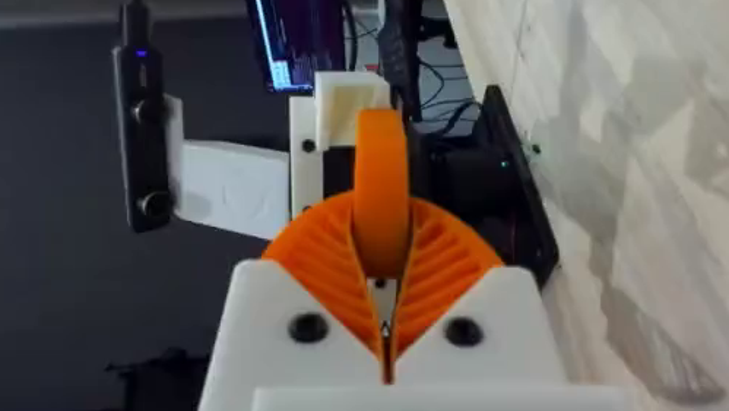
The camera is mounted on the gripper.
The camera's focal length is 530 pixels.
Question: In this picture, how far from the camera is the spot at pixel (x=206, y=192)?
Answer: roughly 355 mm

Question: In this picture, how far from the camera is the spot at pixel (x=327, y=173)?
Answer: roughly 303 mm

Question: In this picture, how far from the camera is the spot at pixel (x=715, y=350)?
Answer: roughly 253 mm

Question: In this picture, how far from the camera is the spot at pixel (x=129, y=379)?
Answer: roughly 1931 mm

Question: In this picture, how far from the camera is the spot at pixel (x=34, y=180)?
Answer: roughly 2478 mm

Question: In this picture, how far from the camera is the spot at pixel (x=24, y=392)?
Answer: roughly 2149 mm

